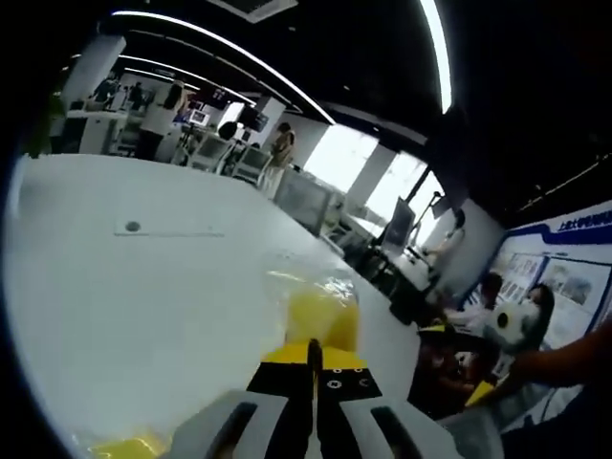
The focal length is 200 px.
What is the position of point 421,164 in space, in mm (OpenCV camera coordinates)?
(2225, -1740, 3623)

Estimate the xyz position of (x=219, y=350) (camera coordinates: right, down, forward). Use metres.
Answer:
(-0.130, 0.139, 0.224)

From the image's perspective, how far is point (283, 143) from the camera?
288.1 cm

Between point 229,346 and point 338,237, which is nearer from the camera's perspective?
point 229,346

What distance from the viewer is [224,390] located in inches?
6.99

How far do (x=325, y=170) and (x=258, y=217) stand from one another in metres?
4.48

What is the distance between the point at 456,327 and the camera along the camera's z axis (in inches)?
10.24

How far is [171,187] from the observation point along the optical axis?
522 millimetres

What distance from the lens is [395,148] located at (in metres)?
3.92

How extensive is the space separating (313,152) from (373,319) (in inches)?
204.68

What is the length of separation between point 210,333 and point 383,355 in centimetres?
36.2

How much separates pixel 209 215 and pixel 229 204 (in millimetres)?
173

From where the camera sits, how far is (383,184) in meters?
4.12

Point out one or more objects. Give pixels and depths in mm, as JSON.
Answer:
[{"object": "block", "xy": [322, 316], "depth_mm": 113}]

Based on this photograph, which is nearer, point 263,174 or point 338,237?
point 338,237

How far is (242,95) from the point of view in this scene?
192.08 inches

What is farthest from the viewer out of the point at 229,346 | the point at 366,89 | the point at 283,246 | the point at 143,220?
the point at 366,89

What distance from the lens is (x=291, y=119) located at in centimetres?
525.7
